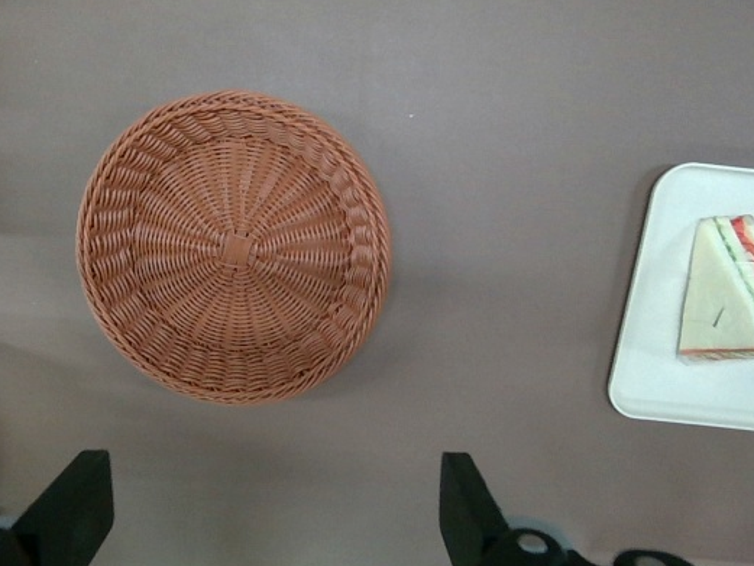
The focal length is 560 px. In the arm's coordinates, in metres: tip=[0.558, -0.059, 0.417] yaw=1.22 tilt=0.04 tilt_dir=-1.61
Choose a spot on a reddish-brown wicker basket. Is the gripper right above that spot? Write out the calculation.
Reddish-brown wicker basket: at (233, 229)
Going straight down, the gripper lands at: (324, 261)
Offset right in the picture ≈ -0.091 m
Offset up in the picture ≈ 0.033 m
Picture right, in the arm's axes = (cos(yaw), sin(yaw)) = (cos(1.22), sin(1.22)) = (0.344, 0.939)
Picture up, in the arm's axes = (-sin(yaw), cos(yaw)) = (-0.939, 0.344)
Move = offset right * picture right + offset up * picture up = -0.091 * (0.344, 0.939) + 0.033 * (-0.939, 0.344) = (-0.062, -0.074) m
Goal = tip + move = (0.558, -0.059) + (-0.062, -0.074) = (0.496, -0.133) m
Length of the move = sqrt((-0.062)^2 + (-0.074)^2) = 0.097 m
Lined up (within 0.02 m)? 0.097 >= 0.02, so no
